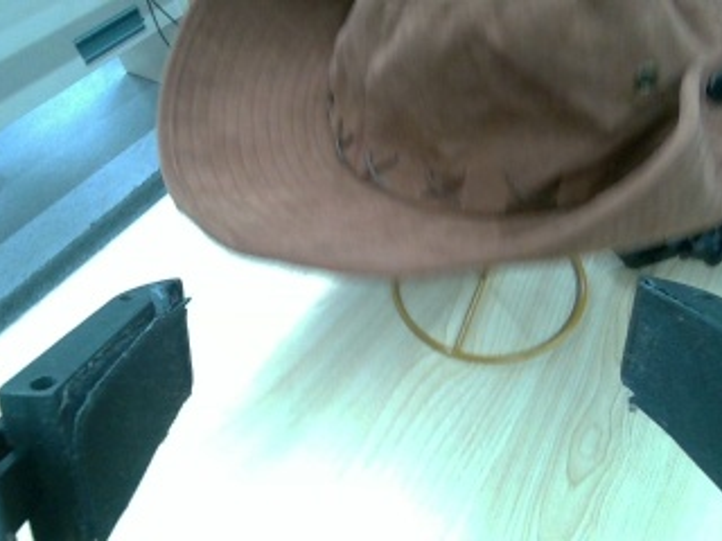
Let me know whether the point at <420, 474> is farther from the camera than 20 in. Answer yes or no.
no
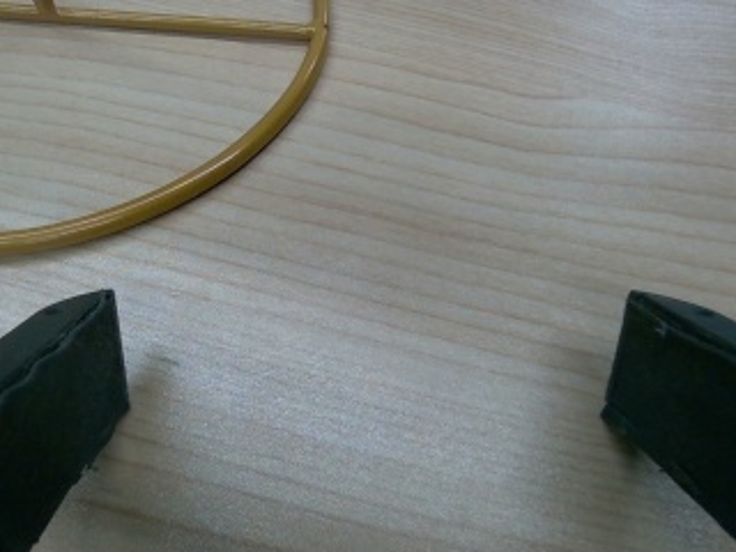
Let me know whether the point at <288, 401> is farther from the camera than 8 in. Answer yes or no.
no
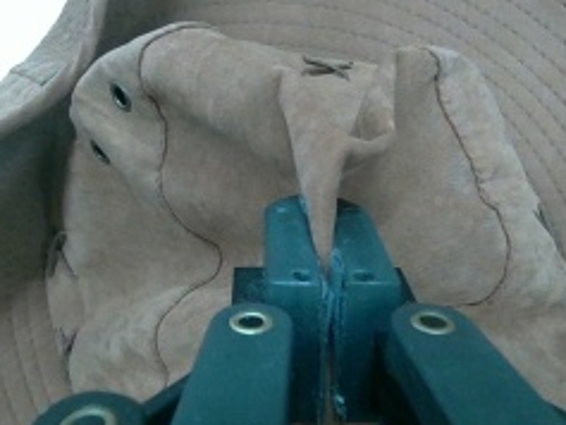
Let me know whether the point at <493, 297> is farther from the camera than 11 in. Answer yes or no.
no
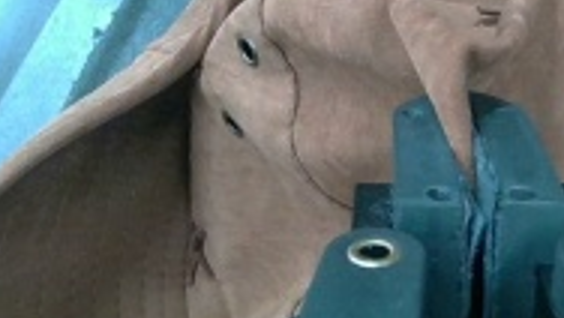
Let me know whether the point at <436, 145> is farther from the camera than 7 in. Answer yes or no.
no
